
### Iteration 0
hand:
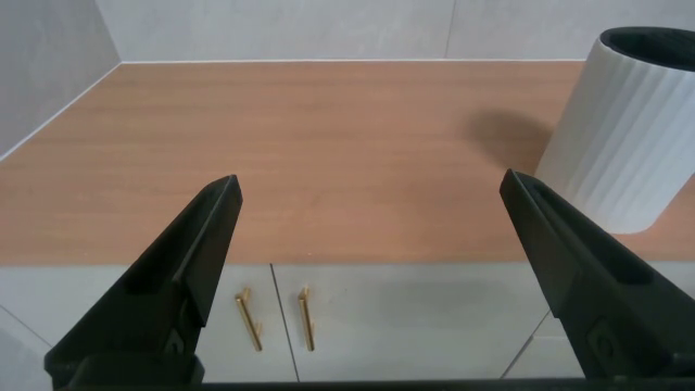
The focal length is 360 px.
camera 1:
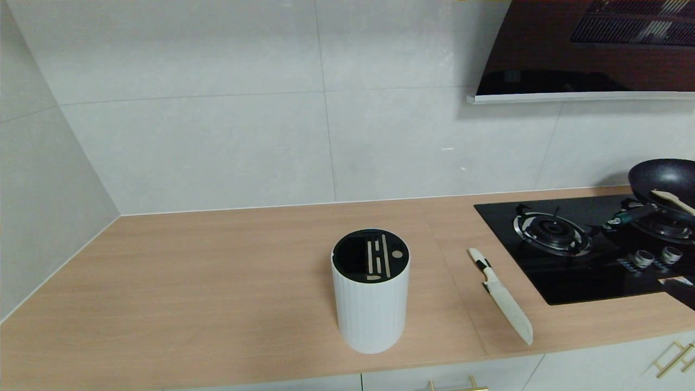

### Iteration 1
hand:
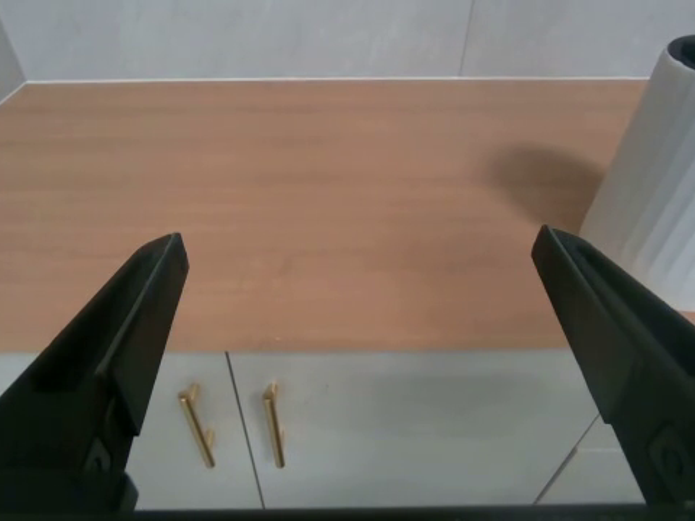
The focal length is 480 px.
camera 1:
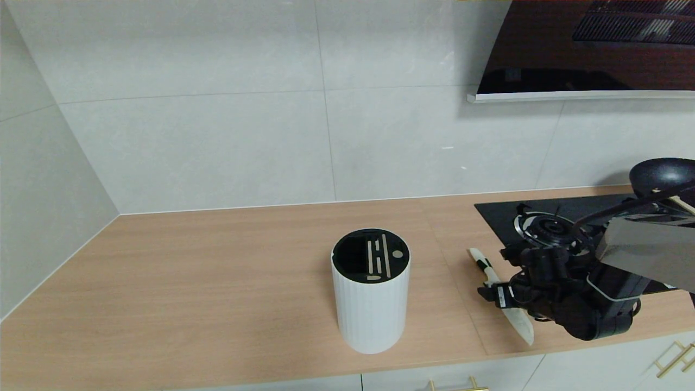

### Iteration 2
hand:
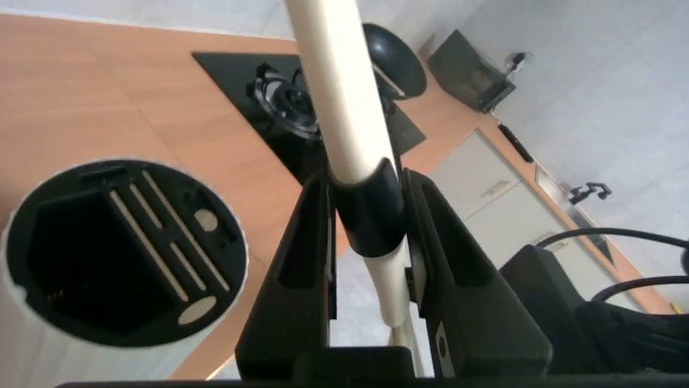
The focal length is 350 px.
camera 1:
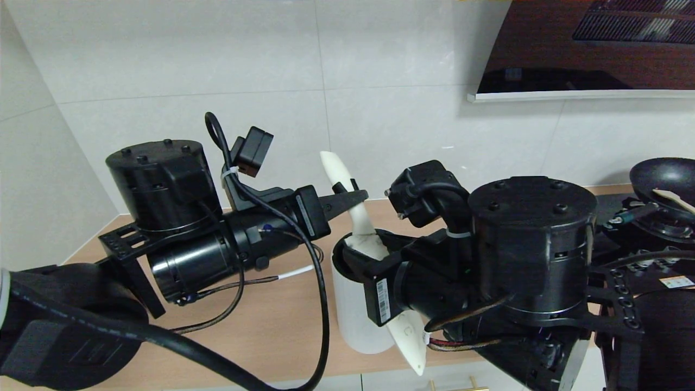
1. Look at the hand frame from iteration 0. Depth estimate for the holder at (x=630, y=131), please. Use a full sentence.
Seen from the camera, the holder at (x=630, y=131) lies at a depth of 341mm.
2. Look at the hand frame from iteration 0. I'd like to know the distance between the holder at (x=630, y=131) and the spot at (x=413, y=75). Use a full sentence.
The estimated distance from the spot at (x=413, y=75) to the holder at (x=630, y=131) is 495mm.
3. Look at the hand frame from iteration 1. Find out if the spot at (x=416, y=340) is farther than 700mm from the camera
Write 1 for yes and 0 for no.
0
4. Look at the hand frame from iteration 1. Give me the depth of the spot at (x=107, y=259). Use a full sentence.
From the lens, the spot at (x=107, y=259) is about 461mm away.
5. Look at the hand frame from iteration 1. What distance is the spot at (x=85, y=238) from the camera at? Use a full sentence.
The z-distance from the camera to the spot at (x=85, y=238) is 485mm.
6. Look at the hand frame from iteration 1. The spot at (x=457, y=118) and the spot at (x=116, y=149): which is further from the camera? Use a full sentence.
Between the spot at (x=457, y=118) and the spot at (x=116, y=149), the more distant from the lens is the spot at (x=457, y=118).
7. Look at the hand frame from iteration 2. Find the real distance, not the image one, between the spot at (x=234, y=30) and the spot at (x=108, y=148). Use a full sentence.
The distance separating the spot at (x=234, y=30) and the spot at (x=108, y=148) is roughly 532mm.
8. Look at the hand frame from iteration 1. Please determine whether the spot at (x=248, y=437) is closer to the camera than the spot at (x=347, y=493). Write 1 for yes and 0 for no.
1
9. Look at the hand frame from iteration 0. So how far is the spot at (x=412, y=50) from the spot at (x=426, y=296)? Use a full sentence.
The distance of the spot at (x=412, y=50) from the spot at (x=426, y=296) is about 602mm.
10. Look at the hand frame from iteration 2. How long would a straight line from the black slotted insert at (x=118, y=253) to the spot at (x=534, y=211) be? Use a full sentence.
The straight-line distance between the black slotted insert at (x=118, y=253) and the spot at (x=534, y=211) is 1522mm.
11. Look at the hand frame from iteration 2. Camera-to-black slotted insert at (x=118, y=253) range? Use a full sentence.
Along the camera's viewing axis, the black slotted insert at (x=118, y=253) is 216mm out.
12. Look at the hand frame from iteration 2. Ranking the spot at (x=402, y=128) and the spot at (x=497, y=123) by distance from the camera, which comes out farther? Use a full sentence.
From the camera's viewpoint, the farther of the spot at (x=402, y=128) and the spot at (x=497, y=123) is the spot at (x=497, y=123).
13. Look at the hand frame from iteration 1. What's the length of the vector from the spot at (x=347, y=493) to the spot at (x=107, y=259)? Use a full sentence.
The distance of the spot at (x=347, y=493) from the spot at (x=107, y=259) is about 456mm.
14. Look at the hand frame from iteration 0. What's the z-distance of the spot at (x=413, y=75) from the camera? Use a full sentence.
The distance from the camera to the spot at (x=413, y=75) comes out to 772mm.
